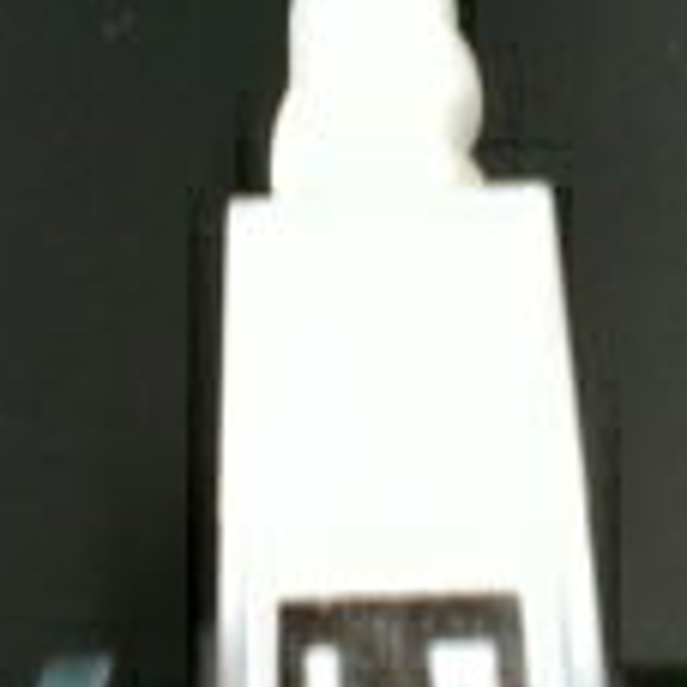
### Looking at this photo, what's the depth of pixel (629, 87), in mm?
Around 126 millimeters

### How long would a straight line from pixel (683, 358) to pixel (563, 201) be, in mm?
Around 18 millimeters

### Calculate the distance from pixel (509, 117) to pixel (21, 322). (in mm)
Around 64 millimeters

